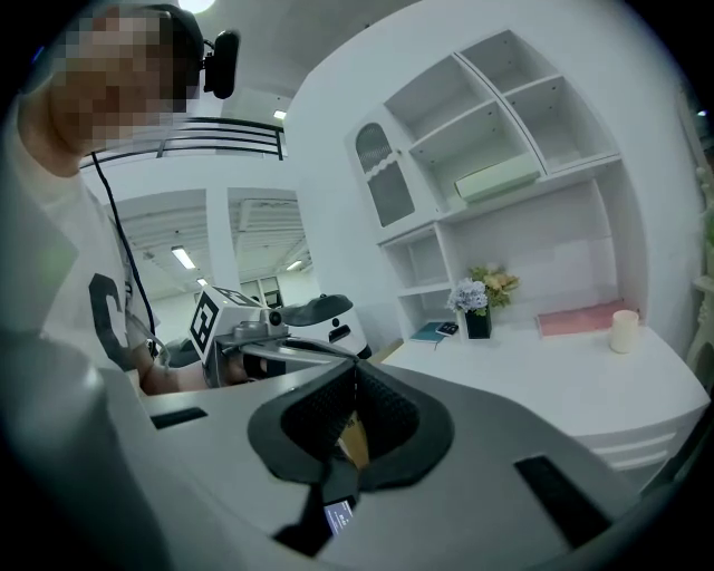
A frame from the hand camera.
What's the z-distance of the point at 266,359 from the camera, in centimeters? 12.9 cm
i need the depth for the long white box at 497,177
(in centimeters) 33.9 cm
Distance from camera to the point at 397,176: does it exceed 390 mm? Yep
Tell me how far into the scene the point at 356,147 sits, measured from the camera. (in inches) 28.8 in
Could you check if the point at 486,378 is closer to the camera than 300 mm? Nope
